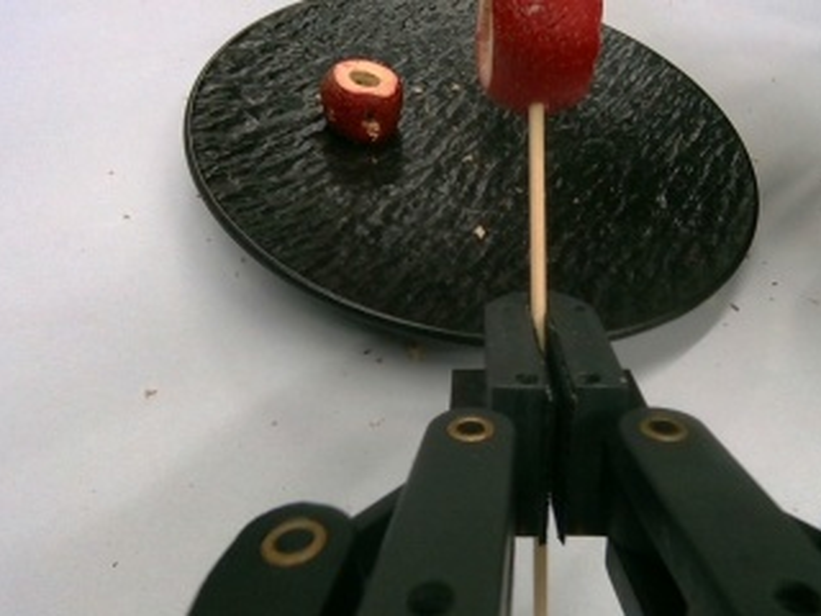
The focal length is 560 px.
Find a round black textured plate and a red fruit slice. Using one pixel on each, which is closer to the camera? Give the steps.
Round black textured plate: pixel (388, 224), depth ≈ 18.3 cm
Red fruit slice: pixel (363, 83), depth ≈ 20.4 cm
Depths: 18.3 < 20.4
Closer: round black textured plate
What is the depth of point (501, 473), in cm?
6.3
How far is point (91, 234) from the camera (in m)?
0.176
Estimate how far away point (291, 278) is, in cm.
14.8
